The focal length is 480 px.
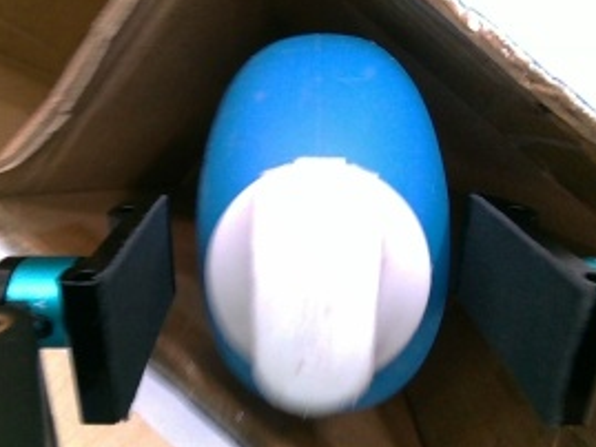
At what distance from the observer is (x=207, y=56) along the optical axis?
144 millimetres

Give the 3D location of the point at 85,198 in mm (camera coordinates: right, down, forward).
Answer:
(-60, -7, 133)

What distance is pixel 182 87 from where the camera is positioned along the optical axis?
14.5 cm

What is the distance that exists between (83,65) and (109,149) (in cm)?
3.8

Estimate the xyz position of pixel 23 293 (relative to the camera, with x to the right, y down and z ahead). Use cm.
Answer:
(-4.3, 1.1, 7.4)

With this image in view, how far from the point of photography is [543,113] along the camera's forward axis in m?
0.103

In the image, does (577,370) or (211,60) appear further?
(211,60)

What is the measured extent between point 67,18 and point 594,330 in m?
0.258

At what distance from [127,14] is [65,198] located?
5.2 centimetres

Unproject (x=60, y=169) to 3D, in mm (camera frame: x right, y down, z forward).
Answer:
(-59, -13, 116)

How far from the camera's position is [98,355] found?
0.074 metres

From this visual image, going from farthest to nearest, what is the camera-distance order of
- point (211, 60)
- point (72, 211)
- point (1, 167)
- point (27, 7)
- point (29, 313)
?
1. point (27, 7)
2. point (211, 60)
3. point (72, 211)
4. point (1, 167)
5. point (29, 313)

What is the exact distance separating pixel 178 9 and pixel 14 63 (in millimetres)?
145

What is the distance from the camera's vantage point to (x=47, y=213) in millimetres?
113

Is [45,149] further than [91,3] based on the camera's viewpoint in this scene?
No

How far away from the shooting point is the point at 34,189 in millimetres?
113

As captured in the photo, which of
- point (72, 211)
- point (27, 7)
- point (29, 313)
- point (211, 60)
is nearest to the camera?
point (29, 313)

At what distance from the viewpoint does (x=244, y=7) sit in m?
0.142

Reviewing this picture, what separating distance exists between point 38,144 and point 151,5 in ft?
0.126

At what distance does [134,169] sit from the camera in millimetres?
158

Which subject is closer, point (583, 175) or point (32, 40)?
point (583, 175)

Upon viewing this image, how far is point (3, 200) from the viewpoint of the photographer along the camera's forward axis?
0.346 feet
